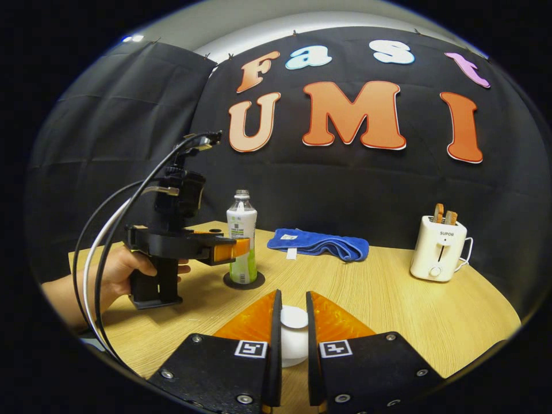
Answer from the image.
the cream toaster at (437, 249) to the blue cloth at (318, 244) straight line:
351 mm
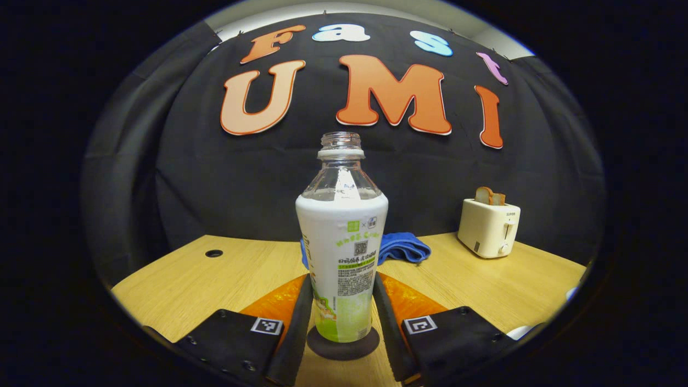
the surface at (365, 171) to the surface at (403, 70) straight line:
377 mm
